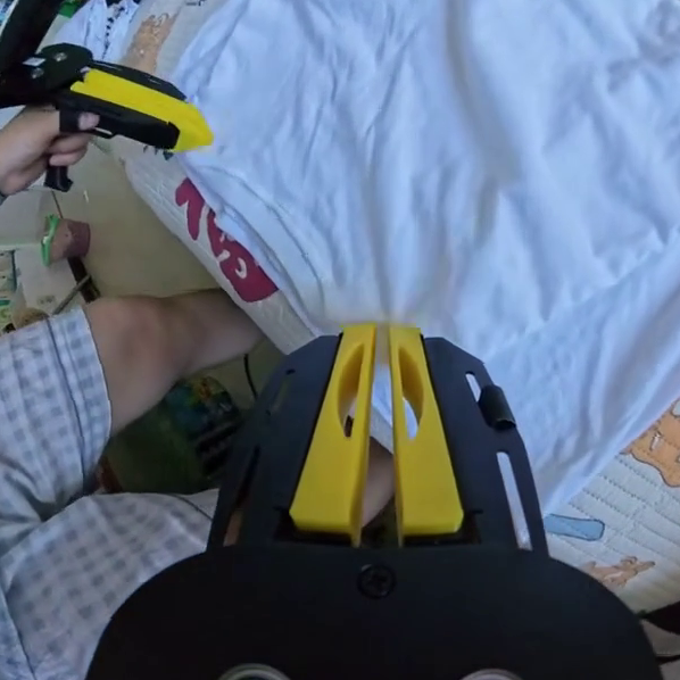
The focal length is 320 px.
From the lens, the surface at (587, 218) is about 12 cm away.
From the viewpoint of this photo, the surface at (283, 265) is 23 cm away.
Looking through the camera, the surface at (339, 105) is about 18 cm away.
The z-distance from the camera to the surface at (409, 86) is 16 cm.
Between the surface at (666, 366) and the surface at (379, 54), the nearer to the camera turns out to be the surface at (666, 366).
The distance from the camera to the surface at (597, 464) is 14 cm.
The surface at (379, 54) and the surface at (409, 86) sit about 4 cm from each other.
